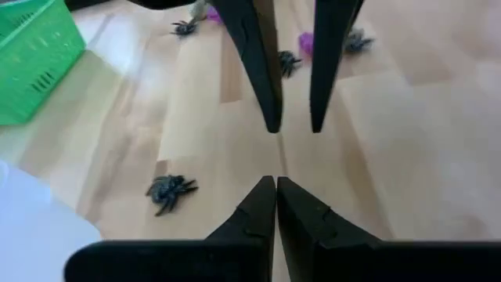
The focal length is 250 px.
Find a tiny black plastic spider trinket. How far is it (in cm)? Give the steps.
Pixel: (185, 28)
Endpoints: (174, 28), (196, 28)
Size in pixels = 196 − 174 = 22 px
Physical size ≈ 2.4 cm
Depth = focal length × physical size ÷ size in pixels = 250 × 2.4 ÷ 22 = 27.3 cm
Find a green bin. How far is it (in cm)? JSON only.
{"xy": [42, 43], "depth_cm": 24.7}
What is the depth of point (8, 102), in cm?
21.9
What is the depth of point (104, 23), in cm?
34.0
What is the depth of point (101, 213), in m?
0.16
